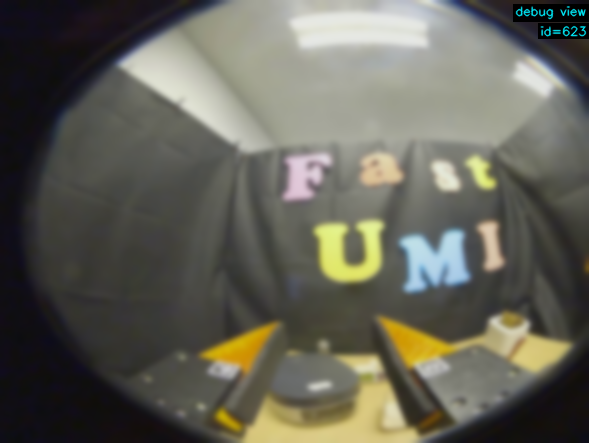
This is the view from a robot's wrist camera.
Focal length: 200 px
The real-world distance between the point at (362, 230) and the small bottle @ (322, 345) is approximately 63.0 centimetres.
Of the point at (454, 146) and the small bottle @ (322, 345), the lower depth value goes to the small bottle @ (322, 345).
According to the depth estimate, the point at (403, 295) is 73.6 centimetres from the camera.
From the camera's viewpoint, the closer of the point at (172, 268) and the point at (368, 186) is the point at (172, 268).
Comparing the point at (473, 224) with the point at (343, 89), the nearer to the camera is the point at (473, 224).
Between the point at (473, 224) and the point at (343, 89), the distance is 252.1 centimetres.
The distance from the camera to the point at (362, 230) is 91.0 centimetres.
